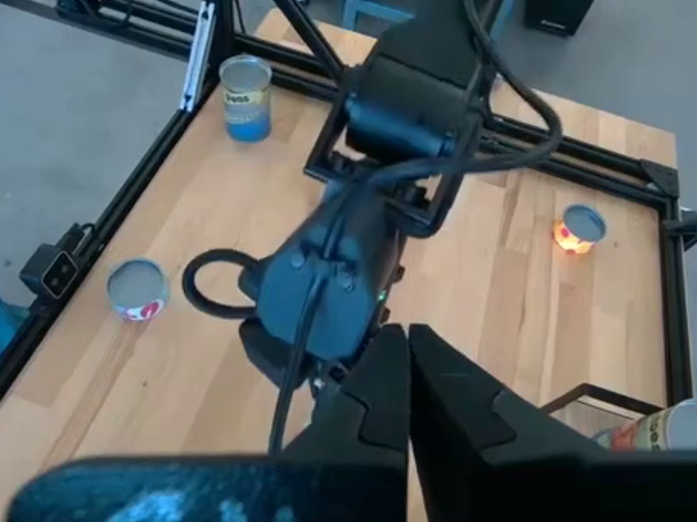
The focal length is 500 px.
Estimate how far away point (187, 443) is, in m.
0.507
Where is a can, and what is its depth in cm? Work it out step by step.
Position in the image: (244, 69)
Edge pixels: (245, 55), (245, 141)
Span in the image = 141 - 55 = 86 px
True span ≈ 11.5 cm
Distance from the camera = focal length * true span / span in the image = 500 * 11.5 / 86 = 66.9 cm
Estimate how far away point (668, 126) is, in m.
2.301
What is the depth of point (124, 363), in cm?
53.9
